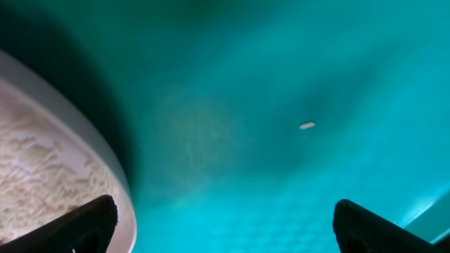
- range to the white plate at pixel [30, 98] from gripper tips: 0.080 m
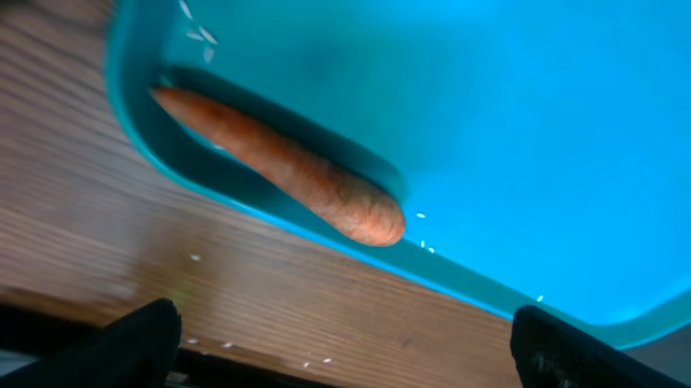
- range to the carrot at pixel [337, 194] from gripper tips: 0.073 m
